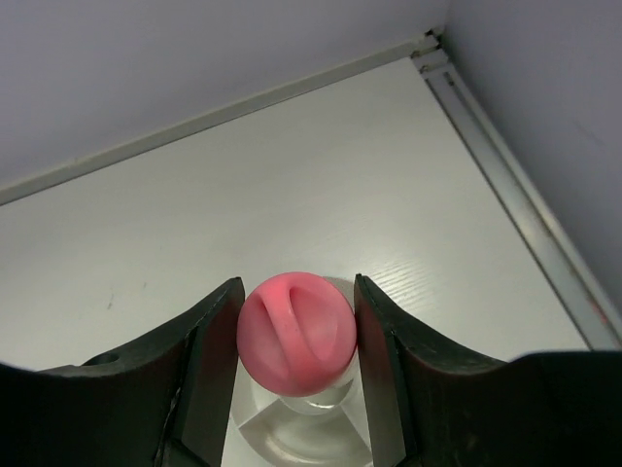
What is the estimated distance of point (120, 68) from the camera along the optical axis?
17.29 inches

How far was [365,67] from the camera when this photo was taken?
52.1 centimetres

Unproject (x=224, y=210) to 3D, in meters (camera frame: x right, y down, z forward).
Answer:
(-0.106, -0.031, 0.460)

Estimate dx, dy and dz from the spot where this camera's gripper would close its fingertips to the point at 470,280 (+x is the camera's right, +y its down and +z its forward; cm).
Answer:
(16.7, 2.6, 24.3)

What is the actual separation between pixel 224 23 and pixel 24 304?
0.40 m

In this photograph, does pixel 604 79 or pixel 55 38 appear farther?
pixel 55 38

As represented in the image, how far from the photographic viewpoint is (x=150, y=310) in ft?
1.39

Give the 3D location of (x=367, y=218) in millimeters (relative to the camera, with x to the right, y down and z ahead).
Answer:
(62, -20, 432)

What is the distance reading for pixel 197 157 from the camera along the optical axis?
496 millimetres

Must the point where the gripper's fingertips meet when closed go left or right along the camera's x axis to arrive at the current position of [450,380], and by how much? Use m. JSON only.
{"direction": "right", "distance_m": 0.023}

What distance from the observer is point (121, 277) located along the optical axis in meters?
0.44

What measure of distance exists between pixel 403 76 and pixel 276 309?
0.46 metres

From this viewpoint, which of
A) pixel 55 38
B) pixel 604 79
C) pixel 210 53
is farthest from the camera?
pixel 210 53

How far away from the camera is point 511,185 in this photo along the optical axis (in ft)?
1.46

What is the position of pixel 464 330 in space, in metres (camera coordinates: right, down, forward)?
(0.148, 0.092, 0.374)

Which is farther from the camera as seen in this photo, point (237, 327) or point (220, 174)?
point (220, 174)

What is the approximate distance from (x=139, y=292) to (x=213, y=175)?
164 millimetres

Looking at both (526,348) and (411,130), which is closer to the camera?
(526,348)

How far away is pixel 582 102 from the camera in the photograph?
1.145ft

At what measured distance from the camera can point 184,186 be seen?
48.1 cm

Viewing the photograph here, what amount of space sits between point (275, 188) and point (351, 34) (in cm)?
23.1

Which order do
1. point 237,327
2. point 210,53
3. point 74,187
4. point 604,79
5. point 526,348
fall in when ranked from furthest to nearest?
1. point 74,187
2. point 210,53
3. point 526,348
4. point 604,79
5. point 237,327

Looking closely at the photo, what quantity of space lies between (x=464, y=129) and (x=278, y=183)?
239 mm

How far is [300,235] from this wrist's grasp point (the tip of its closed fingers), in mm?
286

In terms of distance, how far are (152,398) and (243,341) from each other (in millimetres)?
66

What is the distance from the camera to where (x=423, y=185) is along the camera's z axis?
44.0 cm

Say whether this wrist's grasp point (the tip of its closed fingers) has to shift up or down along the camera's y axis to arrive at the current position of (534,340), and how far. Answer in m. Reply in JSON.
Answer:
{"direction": "down", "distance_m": 0.080}
